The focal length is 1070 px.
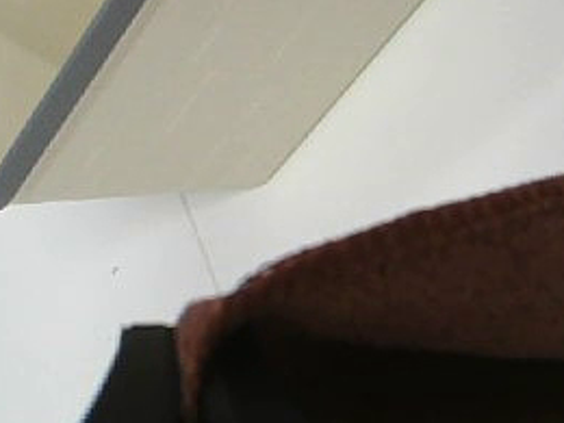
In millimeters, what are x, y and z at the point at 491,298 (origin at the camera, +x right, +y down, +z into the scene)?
(23, 10, 125)

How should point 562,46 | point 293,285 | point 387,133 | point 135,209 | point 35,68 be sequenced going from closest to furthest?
point 293,285, point 562,46, point 387,133, point 35,68, point 135,209

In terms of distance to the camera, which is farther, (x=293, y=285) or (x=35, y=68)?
(x=35, y=68)

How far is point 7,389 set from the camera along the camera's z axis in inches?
36.06

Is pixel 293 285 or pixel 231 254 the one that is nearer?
pixel 293 285

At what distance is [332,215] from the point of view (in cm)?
65.0

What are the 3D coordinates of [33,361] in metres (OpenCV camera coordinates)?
(-0.206, 0.124, 0.886)

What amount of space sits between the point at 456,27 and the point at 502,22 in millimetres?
28

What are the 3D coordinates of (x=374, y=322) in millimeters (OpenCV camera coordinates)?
(10, 12, 120)

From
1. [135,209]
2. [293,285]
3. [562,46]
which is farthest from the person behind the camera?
[135,209]

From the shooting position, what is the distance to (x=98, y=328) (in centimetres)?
82.1

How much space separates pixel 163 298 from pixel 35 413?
19.7 cm

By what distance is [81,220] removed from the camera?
0.84m

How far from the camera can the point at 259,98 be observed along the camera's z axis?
598mm

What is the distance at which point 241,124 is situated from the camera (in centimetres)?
61.0

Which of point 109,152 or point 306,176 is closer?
point 109,152

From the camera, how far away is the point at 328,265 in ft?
0.38

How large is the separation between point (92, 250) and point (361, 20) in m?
0.34

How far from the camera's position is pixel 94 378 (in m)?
0.82

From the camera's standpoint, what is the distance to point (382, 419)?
0.13 meters

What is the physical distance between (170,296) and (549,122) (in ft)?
1.04

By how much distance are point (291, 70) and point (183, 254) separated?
0.679 ft

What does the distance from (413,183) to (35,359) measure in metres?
0.41
